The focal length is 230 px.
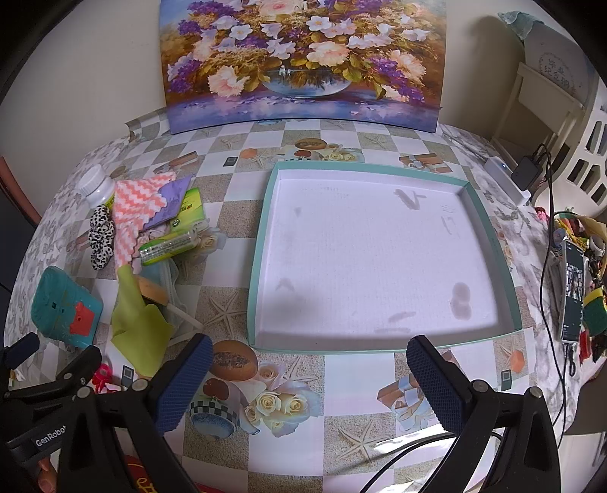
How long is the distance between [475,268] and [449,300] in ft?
0.219

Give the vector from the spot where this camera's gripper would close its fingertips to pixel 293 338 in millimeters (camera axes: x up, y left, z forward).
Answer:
(-29, 14, 78)

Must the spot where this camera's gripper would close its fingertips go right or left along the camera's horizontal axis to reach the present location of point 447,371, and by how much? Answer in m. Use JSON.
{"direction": "right", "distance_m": 0.052}

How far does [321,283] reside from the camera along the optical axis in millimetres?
231

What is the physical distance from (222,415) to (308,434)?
0.262 ft

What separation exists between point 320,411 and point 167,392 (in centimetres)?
15.4

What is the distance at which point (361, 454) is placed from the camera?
0.154 m

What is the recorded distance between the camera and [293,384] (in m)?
0.189

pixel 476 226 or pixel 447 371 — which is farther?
pixel 476 226

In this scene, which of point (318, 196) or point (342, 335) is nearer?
point (342, 335)

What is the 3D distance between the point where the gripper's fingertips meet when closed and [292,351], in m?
0.075

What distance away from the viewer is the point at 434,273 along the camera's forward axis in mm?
235

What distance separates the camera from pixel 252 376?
192mm

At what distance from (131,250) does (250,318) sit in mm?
183

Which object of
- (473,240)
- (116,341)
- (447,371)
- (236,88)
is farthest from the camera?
(236,88)

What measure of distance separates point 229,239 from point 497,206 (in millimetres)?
429

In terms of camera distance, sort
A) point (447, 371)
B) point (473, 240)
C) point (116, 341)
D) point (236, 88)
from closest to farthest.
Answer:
point (447, 371) → point (116, 341) → point (473, 240) → point (236, 88)

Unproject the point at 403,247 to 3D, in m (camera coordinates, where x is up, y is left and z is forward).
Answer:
(0.022, -0.109, 0.251)

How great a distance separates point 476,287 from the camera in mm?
226

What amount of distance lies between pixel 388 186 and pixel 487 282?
187mm

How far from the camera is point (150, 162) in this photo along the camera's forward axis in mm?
358

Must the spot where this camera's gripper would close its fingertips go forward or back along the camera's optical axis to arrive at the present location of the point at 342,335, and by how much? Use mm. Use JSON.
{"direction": "forward", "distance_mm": 79}

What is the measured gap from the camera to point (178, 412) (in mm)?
65

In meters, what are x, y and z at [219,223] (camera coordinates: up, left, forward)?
(0.055, 0.111, 0.274)

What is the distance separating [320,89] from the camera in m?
0.351

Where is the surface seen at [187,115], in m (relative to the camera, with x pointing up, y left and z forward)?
(0.329, 0.260, 0.375)

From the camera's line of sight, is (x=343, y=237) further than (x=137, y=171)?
No
